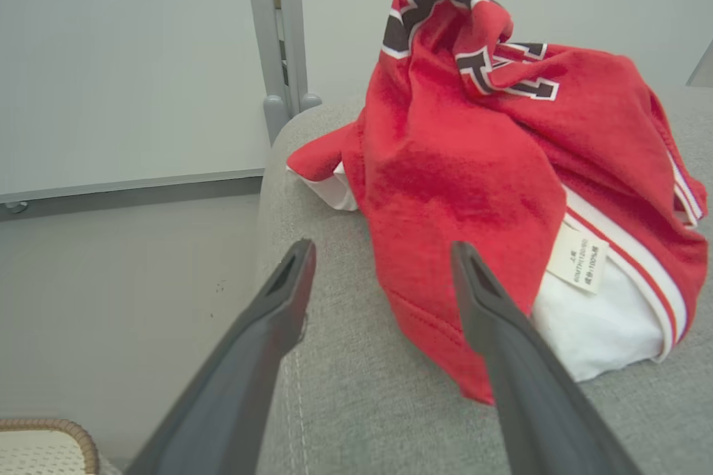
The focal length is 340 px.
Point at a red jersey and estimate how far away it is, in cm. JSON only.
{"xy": [469, 183], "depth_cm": 13.9}
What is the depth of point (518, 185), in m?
0.136
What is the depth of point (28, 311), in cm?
55.4
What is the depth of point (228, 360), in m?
0.065
